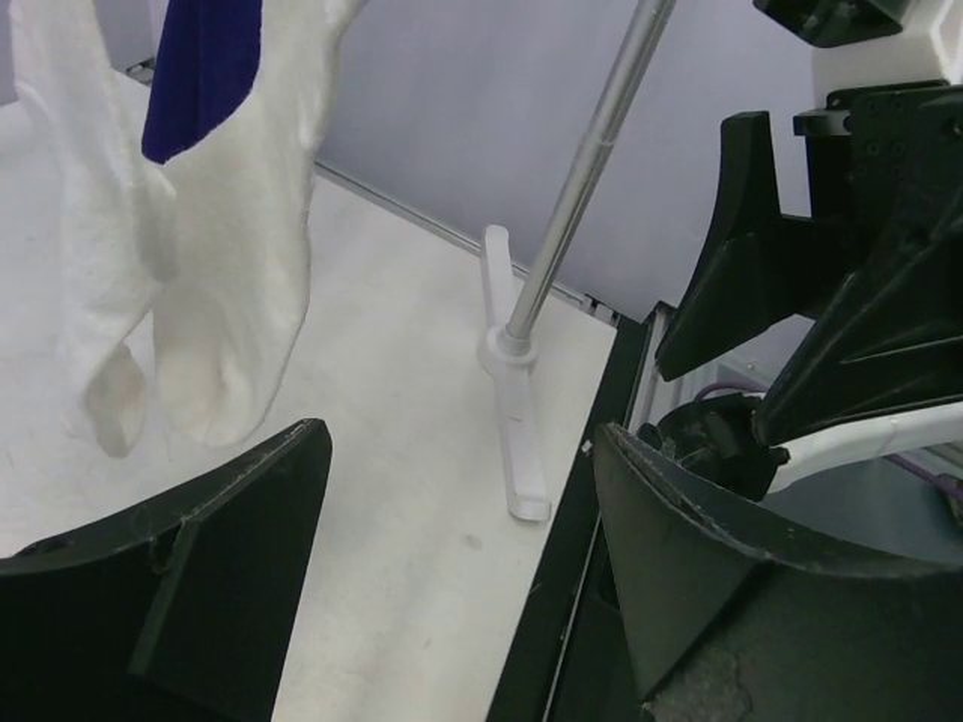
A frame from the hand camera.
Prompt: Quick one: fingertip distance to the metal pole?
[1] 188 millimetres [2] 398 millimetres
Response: [2] 398 millimetres

